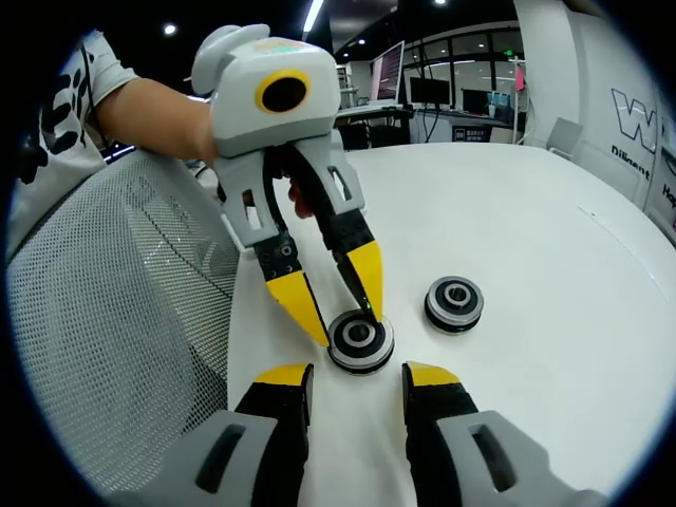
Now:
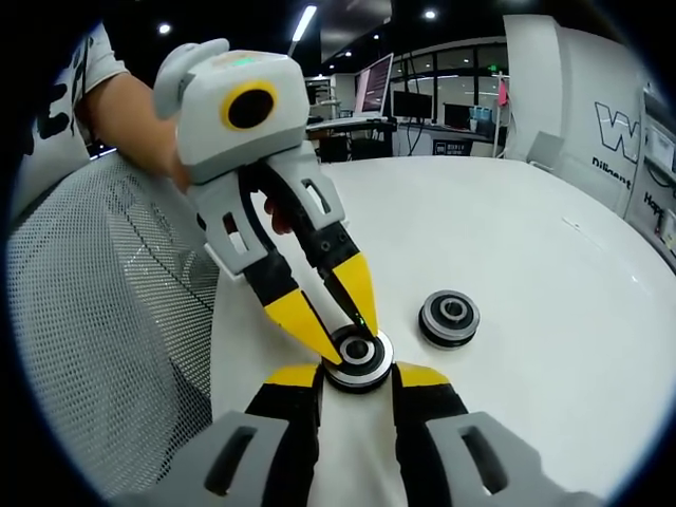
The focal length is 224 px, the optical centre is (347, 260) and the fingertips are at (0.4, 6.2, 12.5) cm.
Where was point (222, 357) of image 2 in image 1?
[239, 343]
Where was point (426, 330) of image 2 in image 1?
[430, 314]
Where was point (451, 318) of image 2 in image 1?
[455, 303]
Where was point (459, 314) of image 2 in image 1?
[463, 299]
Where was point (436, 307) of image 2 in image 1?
[441, 293]
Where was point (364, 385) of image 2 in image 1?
[364, 367]
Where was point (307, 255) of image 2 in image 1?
[325, 237]
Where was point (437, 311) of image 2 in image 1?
[442, 296]
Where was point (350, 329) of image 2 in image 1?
[356, 312]
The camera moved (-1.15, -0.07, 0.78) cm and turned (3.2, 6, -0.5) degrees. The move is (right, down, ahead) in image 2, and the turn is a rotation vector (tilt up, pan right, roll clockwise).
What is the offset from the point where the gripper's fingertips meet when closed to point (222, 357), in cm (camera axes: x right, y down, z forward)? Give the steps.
In image 1: (239, 343)
Lens distortion: too large to triangulate
Depth ≈ 13.5 cm
Right of the camera ≈ -9.2 cm
Down from the camera ≈ 7.2 cm
Offset = (right, down, depth) − fingertips = (-9.2, 7.2, 13.5) − (0.4, 6.2, 12.5) = (-9.6, 1.0, 1.0) cm
Is that point where the fingertips would close? no
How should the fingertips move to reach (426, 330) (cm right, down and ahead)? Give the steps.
In image 1: (430, 314)
Lens distortion: small
Without the rotation = (430, 314) rotated by (-3.2, -6, 0.5) degrees = (405, 326)
Shift in x = 405 − 426 = -21 px
Pixels from centre = 405 − 347 = 58 px
Depth = (focal length × move right − pixels from centre × move ahead) ÷ shift = (224 × (-1.15) − 58 × 0.78) ÷ (-21) = (-257.6 − 45.24) ÷ (-21) = -302.84 ÷ (-21) = 14.4 cm
Right of the camera ≈ 5.5 cm
Down from the camera ≈ 4.9 cm
Offset = (right, down, depth) − fingertips = (5.5, 4.9, 14.4) − (0.4, 6.2, 12.5) = (5.1, -1.3, 1.9) cm
Is that point where the fingertips would close? no
